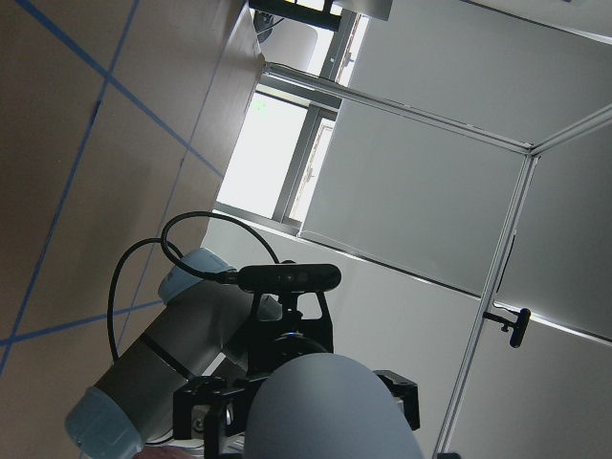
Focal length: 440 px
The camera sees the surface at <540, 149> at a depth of 132cm.
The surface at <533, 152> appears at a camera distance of 137cm.
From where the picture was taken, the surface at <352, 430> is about 15cm away.
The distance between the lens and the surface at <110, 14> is 59cm.
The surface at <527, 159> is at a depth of 139cm.
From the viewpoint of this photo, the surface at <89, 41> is 57cm away.
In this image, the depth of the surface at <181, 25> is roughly 79cm.
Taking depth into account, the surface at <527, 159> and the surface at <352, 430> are 144cm apart.
